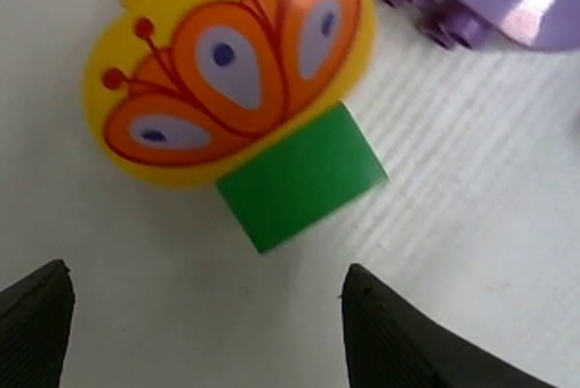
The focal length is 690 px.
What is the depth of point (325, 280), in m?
0.180
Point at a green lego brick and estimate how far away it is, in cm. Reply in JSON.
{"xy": [323, 165], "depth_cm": 14.3}
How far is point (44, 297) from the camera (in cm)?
13.1
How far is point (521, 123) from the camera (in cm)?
17.1
